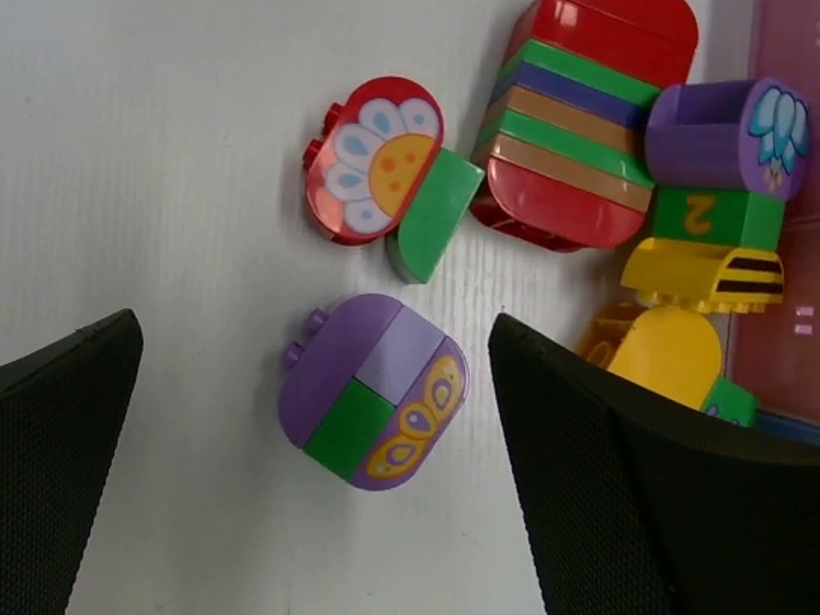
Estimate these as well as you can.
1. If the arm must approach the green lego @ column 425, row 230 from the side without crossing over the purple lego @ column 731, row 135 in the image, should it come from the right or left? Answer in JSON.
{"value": "left"}
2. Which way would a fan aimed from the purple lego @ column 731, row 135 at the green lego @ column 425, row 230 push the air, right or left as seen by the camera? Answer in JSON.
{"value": "left"}
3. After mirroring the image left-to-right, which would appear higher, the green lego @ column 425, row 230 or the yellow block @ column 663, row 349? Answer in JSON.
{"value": "the green lego"}
